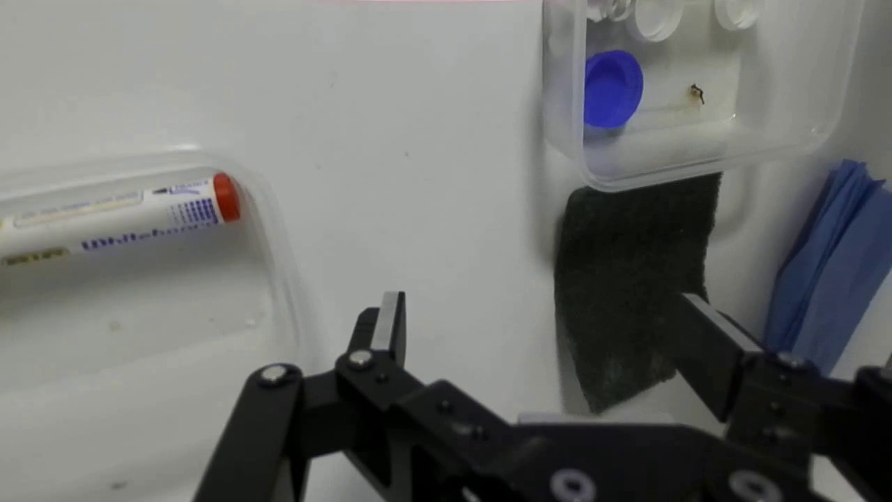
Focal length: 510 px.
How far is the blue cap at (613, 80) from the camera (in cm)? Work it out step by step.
Real size ≈ 3.9 cm
Edge pixels: (612, 128), (614, 51)
Size in pixels = √((614 - 612)² + (128 - 51)²) = 77 px
Depth = focal length × real size / size in pixels = 510 × 3.9 / 77 = 25.8 cm
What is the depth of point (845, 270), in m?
0.39
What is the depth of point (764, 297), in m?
0.39
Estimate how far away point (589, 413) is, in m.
0.36
